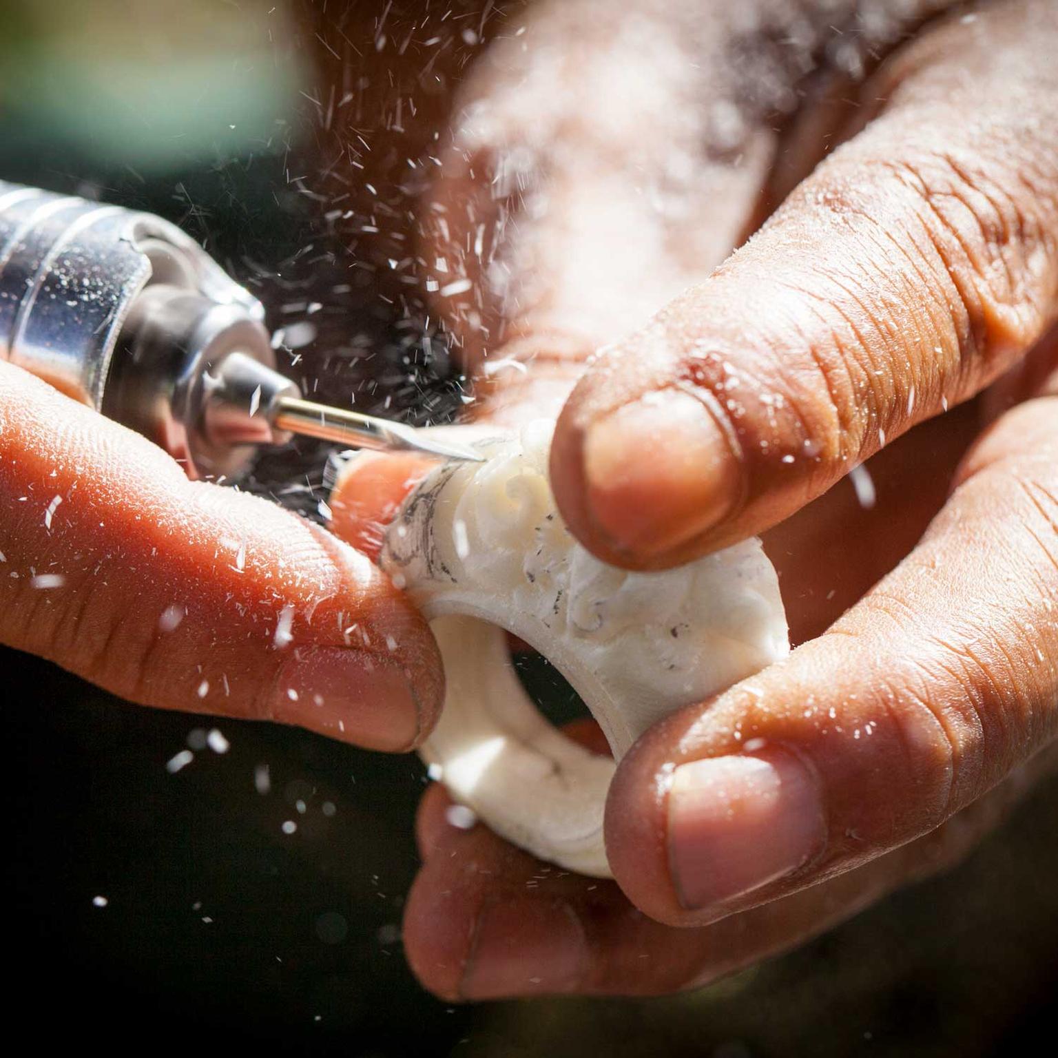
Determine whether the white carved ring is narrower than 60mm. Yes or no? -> Yes.
